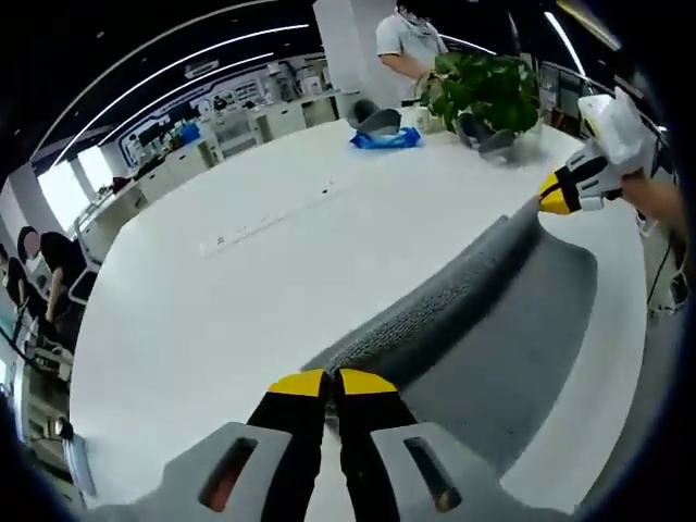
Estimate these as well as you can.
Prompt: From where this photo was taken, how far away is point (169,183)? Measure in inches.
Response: 71.7 inches or so.

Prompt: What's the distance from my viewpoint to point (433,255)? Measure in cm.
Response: Depth: 25.2 centimeters.

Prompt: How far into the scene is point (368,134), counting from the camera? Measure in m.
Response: It's 0.508 meters away.

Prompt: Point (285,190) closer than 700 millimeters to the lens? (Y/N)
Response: Y

